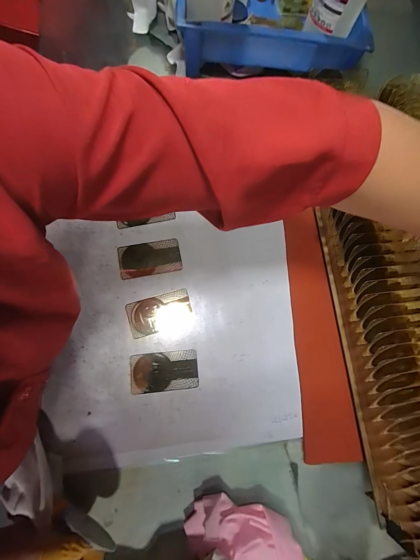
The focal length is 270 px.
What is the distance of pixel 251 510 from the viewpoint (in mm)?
315

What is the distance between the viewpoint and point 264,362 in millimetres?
365

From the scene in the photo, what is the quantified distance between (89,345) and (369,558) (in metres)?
0.44

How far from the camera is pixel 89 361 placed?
0.34 meters

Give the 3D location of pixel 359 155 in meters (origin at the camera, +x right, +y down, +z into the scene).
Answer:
(0.092, -0.076, 0.164)

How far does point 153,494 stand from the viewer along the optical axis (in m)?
0.32

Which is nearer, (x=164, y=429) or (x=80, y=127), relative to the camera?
(x=80, y=127)

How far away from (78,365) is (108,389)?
0.05 m

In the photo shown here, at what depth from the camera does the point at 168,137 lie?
0.14m

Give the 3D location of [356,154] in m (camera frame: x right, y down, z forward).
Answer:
(0.090, -0.077, 0.163)

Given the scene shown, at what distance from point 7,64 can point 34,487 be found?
354 mm

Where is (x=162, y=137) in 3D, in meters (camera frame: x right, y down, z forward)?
(-0.025, -0.074, 0.139)

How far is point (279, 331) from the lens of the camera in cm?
37.5

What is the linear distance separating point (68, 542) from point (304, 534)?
26.5cm

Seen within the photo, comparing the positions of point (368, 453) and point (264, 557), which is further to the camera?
point (368, 453)

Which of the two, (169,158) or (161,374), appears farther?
(161,374)

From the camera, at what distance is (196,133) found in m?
0.14

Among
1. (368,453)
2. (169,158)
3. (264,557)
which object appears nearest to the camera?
(169,158)

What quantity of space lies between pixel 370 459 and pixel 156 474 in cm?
26.4

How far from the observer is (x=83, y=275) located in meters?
0.37

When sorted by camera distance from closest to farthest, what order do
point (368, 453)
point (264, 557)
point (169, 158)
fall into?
point (169, 158) → point (264, 557) → point (368, 453)

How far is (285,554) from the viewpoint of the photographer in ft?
0.98
